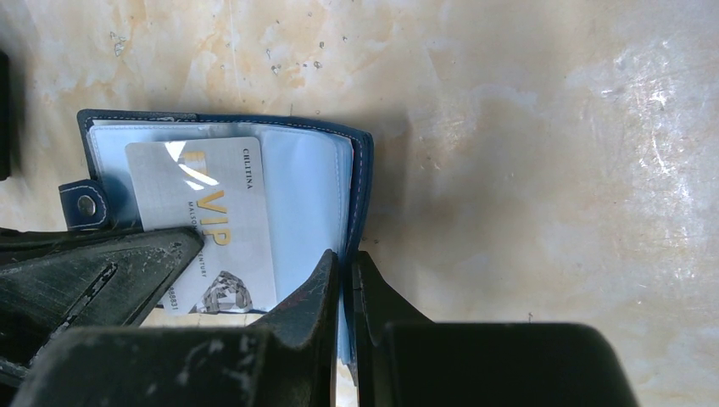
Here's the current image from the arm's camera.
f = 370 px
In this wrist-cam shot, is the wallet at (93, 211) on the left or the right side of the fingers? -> left
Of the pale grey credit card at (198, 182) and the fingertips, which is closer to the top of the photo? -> the pale grey credit card at (198, 182)
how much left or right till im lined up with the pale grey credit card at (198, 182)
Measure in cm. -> 6.6 cm left
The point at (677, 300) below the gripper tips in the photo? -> yes
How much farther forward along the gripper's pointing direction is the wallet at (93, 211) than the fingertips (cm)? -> ~2.2 cm
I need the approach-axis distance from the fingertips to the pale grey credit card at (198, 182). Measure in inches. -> ~1.2 in
